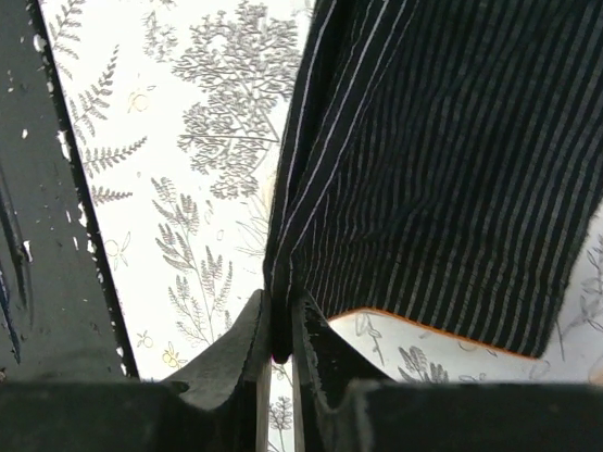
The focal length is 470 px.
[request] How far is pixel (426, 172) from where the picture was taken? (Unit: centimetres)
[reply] 20.4 cm
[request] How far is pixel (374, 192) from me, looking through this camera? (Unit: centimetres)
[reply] 20.8 cm
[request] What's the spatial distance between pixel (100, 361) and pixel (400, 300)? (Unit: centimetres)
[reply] 16.0 cm
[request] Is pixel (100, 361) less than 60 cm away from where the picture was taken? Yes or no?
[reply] yes
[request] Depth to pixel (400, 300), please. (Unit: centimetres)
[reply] 21.6 cm
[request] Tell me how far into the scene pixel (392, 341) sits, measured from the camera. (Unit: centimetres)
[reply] 22.2 cm
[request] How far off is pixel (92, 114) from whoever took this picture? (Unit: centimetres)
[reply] 22.3 cm
